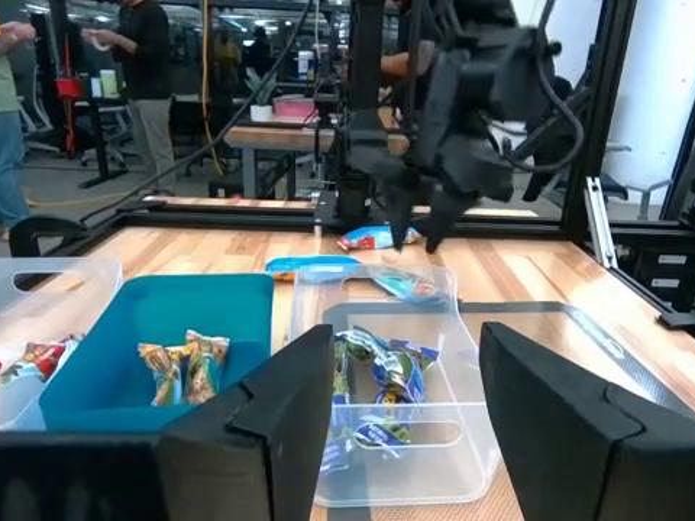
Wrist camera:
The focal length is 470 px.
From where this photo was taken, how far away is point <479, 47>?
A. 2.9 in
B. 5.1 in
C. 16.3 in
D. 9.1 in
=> C
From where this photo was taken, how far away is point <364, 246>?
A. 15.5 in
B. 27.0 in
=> B
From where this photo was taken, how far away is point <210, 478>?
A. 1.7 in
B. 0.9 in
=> A
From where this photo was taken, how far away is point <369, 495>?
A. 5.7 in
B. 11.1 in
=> B
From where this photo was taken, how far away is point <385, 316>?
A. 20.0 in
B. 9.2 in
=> A
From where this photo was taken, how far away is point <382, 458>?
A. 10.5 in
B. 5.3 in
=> A
